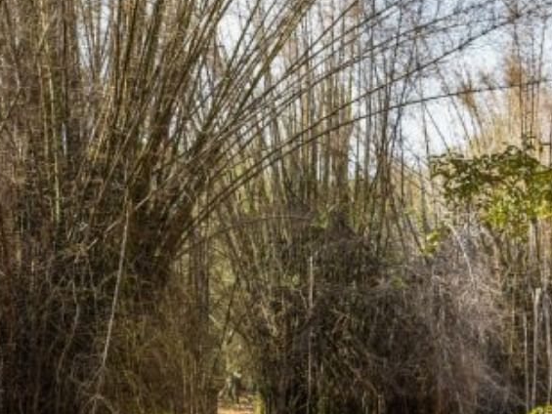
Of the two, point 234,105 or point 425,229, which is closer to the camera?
point 234,105

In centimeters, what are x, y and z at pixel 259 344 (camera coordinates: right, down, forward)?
(-17, 137, 1093)

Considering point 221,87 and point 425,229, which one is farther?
point 425,229

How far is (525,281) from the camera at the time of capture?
12807 mm

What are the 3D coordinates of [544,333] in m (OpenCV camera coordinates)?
(3.04, 1.44, 12.83)

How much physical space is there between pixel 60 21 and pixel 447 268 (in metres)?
5.38

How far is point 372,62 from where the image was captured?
469 inches

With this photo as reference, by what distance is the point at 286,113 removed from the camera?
39.0 ft

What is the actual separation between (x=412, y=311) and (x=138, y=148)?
4.50m

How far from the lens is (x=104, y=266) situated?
748 cm

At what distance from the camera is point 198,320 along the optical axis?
892cm

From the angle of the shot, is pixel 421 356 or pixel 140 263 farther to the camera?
pixel 421 356

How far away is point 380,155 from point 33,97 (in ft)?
16.4

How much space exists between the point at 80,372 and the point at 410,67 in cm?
566

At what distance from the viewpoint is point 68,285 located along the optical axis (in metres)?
7.25

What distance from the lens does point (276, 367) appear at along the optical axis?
10809 mm

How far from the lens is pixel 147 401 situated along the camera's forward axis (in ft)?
24.5

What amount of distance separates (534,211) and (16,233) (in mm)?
3457

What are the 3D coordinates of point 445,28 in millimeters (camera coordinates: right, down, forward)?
(1298, -1382, 8623)

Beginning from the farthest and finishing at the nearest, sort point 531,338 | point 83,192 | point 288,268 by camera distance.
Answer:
point 531,338
point 288,268
point 83,192

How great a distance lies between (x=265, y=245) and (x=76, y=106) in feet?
12.4

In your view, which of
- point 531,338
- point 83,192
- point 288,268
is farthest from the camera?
point 531,338

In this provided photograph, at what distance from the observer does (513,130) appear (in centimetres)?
1375
